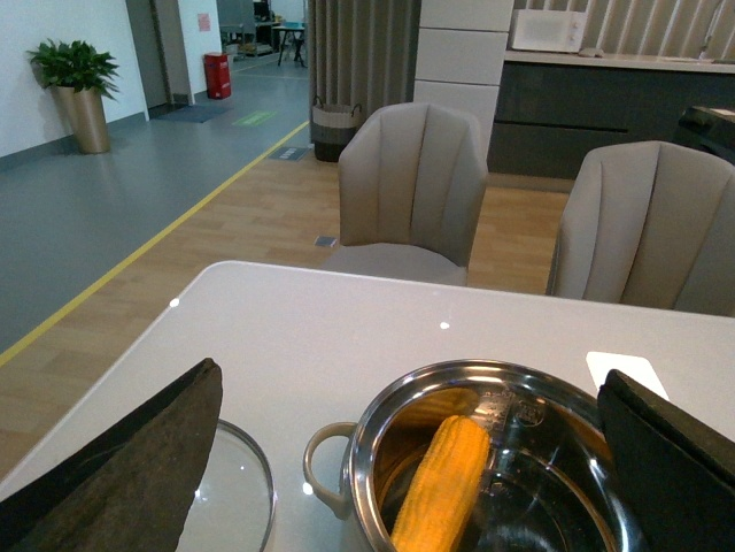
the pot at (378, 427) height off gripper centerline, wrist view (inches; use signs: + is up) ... -8
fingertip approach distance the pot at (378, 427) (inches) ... 7
